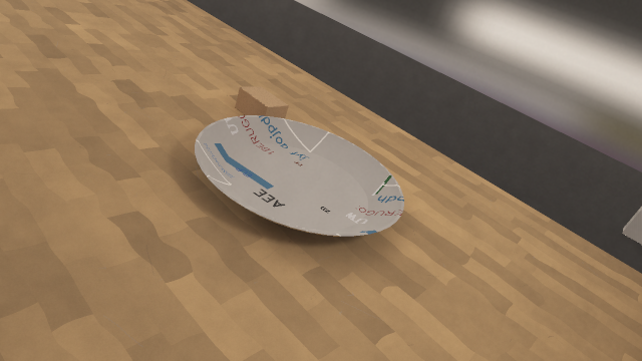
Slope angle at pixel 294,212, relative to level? Approximately 0 deg.
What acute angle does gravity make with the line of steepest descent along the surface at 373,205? Approximately 59 deg.
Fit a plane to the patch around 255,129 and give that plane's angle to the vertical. Approximately 56 deg.
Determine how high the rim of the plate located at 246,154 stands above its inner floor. Approximately 2.2cm.
